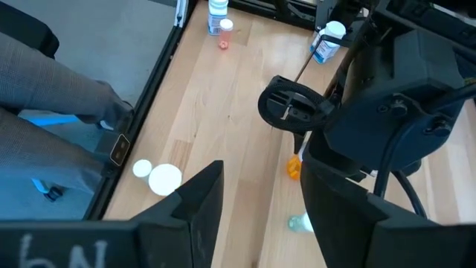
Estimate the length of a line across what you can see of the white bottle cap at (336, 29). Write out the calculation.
Real span ≈ 4.4 cm
Opposite edges: (325, 26), (345, 32)
Apparent span = sqrt((345 - 325)^2 + (32 - 26)^2) = 21 px
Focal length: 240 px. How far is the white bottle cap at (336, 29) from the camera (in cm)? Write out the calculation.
Distance from the camera = focal length * real span / apparent span = 240 * 4.4 / 21 = 50.3 cm
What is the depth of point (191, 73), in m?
0.504
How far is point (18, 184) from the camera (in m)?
1.085
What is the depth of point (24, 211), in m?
1.047
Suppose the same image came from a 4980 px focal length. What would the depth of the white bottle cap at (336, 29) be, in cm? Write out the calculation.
Distance from the camera = focal length * real span / apparent span = 4980 * 4.4 / 21 = 1043.4 cm
